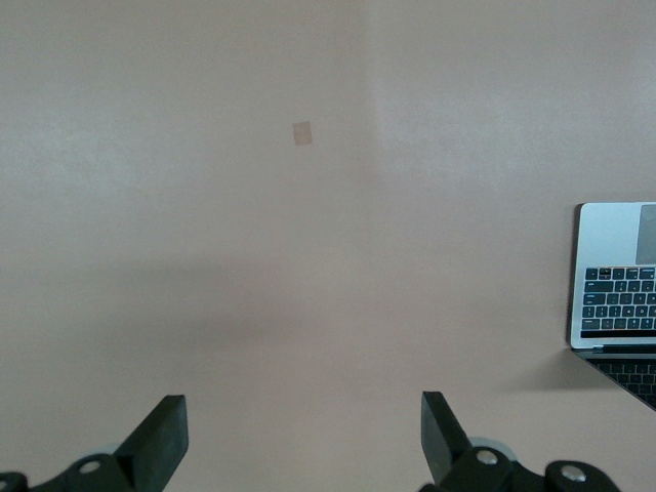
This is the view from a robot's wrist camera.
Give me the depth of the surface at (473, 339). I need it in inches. 22.7 inches
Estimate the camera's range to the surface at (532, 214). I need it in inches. 21.7 inches
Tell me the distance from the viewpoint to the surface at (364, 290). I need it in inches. 22.4 inches
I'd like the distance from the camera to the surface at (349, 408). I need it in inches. 23.4 inches
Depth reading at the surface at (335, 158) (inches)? 21.4 inches
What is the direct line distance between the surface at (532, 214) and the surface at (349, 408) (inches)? 15.2 inches
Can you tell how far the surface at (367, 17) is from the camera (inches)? 20.4 inches
